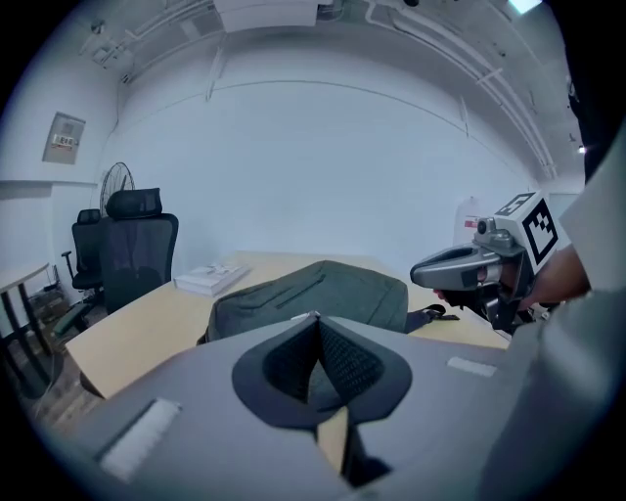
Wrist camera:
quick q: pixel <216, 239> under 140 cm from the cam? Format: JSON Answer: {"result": true}
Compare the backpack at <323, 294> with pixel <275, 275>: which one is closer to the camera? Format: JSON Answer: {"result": "backpack at <323, 294>"}
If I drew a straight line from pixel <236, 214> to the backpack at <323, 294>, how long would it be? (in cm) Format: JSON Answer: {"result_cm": 86.1}
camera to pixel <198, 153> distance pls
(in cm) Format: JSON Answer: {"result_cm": 82.6}
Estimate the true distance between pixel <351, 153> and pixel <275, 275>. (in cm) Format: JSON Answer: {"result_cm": 90.2}
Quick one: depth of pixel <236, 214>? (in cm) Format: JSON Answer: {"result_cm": 92.9}
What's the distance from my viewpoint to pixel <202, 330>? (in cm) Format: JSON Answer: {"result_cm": 23.7}
